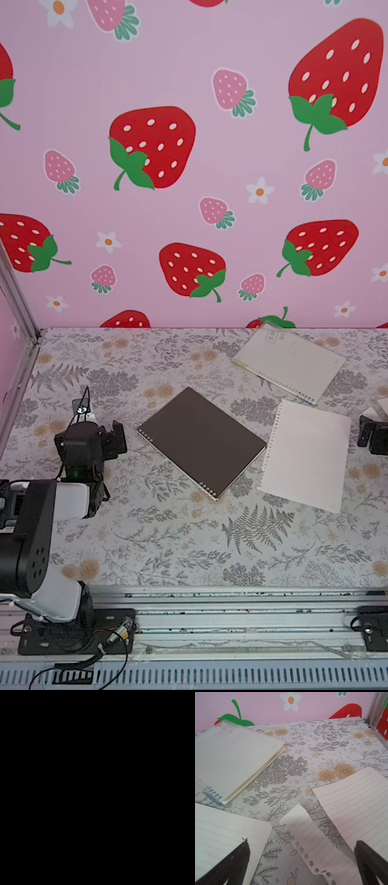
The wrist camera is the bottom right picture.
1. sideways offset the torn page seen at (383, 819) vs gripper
Right: 13.0 centimetres.
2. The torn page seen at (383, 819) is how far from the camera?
~17.3 centimetres.
